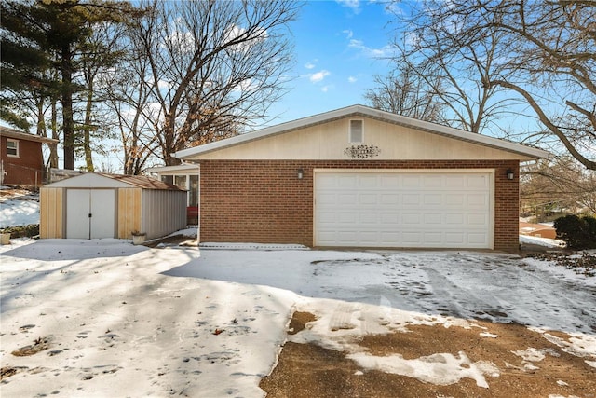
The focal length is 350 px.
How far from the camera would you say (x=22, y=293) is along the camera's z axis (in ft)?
16.4

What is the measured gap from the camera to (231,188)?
9727 mm

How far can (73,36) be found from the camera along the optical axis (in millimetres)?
18828

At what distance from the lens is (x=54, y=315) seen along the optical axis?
411cm

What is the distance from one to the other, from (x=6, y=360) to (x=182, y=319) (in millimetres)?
1576

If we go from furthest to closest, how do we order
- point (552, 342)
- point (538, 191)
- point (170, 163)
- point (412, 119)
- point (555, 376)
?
point (170, 163) > point (538, 191) > point (412, 119) > point (552, 342) > point (555, 376)

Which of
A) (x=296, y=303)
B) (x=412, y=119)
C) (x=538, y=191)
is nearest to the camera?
(x=296, y=303)

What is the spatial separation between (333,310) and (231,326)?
4.39 ft

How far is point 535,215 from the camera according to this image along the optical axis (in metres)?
30.5

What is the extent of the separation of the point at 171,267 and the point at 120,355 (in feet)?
13.0

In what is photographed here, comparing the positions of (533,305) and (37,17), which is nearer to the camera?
(533,305)

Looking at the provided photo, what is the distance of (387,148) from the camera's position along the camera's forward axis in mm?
9523

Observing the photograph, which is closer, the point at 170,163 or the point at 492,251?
the point at 492,251

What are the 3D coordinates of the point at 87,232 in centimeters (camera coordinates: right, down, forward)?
(-635, 101, 1059)

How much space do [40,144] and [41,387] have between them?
2412 centimetres

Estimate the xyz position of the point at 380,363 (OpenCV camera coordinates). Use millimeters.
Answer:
(719, 1437, 3070)

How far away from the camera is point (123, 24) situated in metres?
19.8

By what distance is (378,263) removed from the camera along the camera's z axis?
754 cm

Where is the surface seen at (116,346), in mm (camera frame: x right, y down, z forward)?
(-1707, 1387, 3318)

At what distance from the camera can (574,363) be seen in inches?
122

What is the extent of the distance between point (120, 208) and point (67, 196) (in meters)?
1.61

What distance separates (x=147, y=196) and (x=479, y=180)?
31.7 ft

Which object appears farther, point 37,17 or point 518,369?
point 37,17
